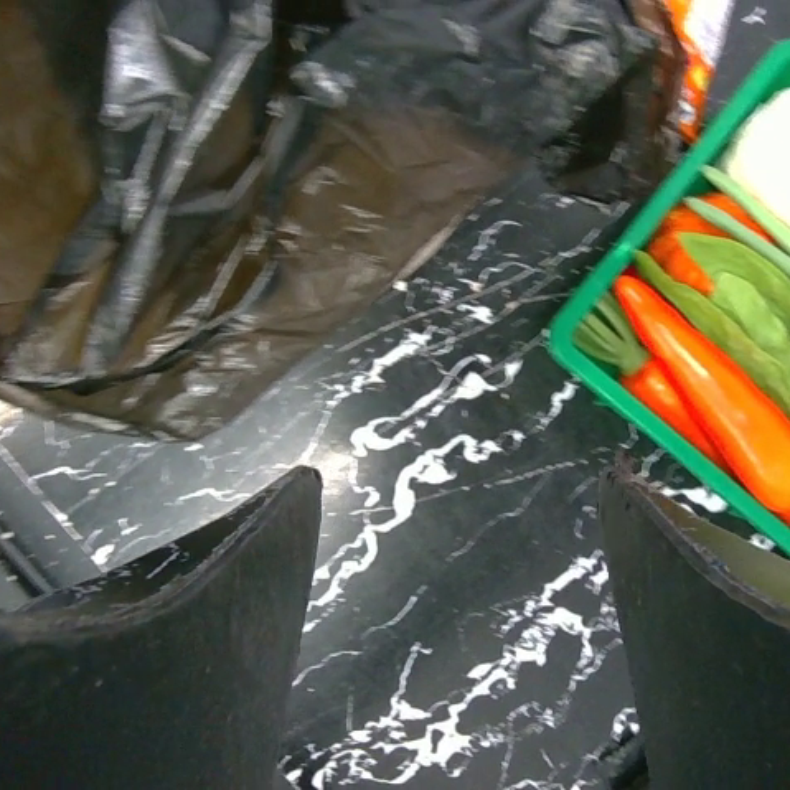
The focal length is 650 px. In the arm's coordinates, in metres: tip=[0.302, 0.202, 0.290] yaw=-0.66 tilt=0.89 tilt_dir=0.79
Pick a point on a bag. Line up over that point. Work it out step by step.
Bag: at (266, 180)
Spot straight below the gripper: (406, 437)
Offset right in the image ≈ -0.042 m
Offset up in the image ≈ 0.066 m
Image right, in the arm's axes = (cos(yaw), sin(yaw)) = (cos(-0.66), sin(-0.66)) = (0.790, -0.613)
Image up, in the arm's axes = (-sin(yaw), cos(yaw)) = (0.613, 0.790)
Move = offset right × image right + offset up × image up = -0.042 × (0.790, -0.613) + 0.066 × (0.613, 0.790) = (0.007, 0.078) m
Target = tip + move = (0.302, 0.202) + (0.007, 0.078) = (0.309, 0.280) m
Distance to move = √(0.007² + 0.078²) = 0.078 m
Lined up to begin with (within 0.02 m)? 0.078 ≥ 0.02, so no
